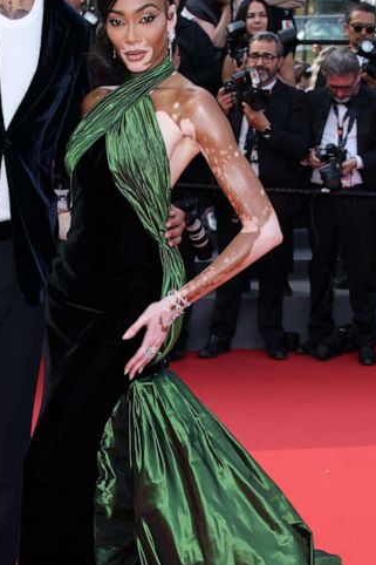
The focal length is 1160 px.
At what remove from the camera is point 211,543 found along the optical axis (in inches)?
106

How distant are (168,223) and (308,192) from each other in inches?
153

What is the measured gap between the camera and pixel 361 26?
24.4ft

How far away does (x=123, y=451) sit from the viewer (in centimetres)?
281

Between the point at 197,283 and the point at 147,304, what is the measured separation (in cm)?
15

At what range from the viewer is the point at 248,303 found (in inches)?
275

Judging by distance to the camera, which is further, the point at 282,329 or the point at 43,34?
the point at 282,329

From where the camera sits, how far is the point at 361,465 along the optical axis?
4.63m

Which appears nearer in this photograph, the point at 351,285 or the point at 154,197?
the point at 154,197

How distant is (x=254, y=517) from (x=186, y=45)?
4551 millimetres

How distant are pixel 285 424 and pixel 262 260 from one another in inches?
61.9

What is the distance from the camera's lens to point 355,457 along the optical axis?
475cm

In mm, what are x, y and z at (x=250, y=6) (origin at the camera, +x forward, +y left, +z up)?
(6796, -362, 1614)

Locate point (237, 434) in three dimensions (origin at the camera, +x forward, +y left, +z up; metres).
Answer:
(5.14, -0.22, -0.67)

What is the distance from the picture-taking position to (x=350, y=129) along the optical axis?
674 centimetres

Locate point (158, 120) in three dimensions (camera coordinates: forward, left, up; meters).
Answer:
(2.69, 0.07, 0.38)

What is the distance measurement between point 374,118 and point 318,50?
55.8 feet

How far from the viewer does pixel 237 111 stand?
6616 mm

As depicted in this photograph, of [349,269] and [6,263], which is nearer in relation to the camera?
[6,263]

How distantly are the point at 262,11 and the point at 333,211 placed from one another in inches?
48.7

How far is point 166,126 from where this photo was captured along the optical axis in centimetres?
270
